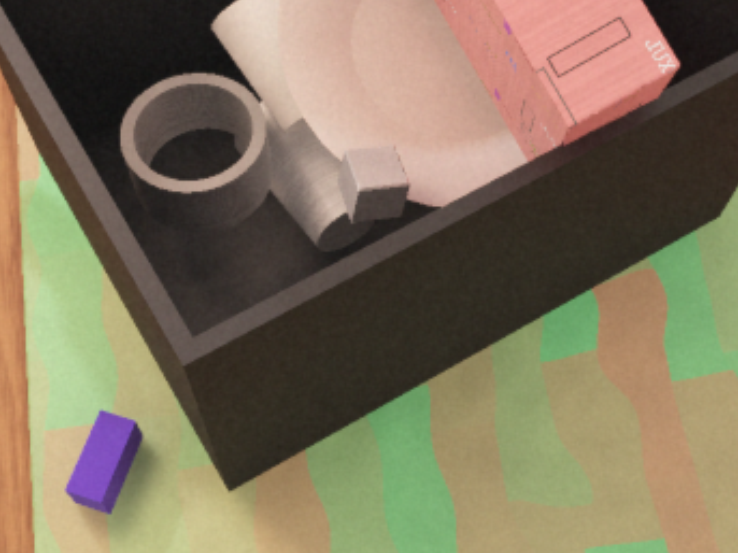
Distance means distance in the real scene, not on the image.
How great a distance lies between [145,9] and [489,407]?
0.352 meters

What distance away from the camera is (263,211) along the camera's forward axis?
2.665 feet

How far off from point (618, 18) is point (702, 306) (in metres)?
0.303

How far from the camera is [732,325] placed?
0.782 meters

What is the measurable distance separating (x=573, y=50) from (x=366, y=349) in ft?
0.672

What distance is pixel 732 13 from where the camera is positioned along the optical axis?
2.248ft

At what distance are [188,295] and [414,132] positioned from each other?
0.656 feet

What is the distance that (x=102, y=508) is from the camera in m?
0.707

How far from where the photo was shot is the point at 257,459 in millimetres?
700

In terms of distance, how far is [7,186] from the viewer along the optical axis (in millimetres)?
1632

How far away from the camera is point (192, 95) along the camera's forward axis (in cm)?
74.6

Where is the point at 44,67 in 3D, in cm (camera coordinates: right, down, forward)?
(-21.6, -13.8, 75.2)

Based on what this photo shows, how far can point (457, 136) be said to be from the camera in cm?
71.0

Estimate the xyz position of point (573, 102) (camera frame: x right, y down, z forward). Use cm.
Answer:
(9.7, -8.3, 54.3)
